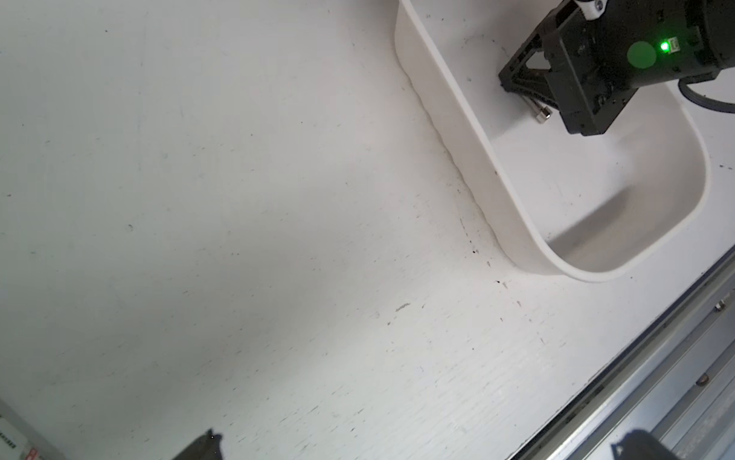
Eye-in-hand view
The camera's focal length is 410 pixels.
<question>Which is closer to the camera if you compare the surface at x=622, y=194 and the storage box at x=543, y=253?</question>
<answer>the storage box at x=543, y=253</answer>
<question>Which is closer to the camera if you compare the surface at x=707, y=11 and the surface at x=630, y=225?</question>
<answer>the surface at x=707, y=11</answer>
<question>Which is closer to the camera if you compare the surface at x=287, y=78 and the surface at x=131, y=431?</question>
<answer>the surface at x=131, y=431</answer>
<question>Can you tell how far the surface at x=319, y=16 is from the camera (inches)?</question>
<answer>12.2 inches</answer>
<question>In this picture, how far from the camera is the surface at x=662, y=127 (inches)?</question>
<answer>10.8 inches</answer>
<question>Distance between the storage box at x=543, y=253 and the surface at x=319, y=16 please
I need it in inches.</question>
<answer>9.1 inches</answer>
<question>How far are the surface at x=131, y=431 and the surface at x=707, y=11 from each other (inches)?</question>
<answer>13.9 inches</answer>
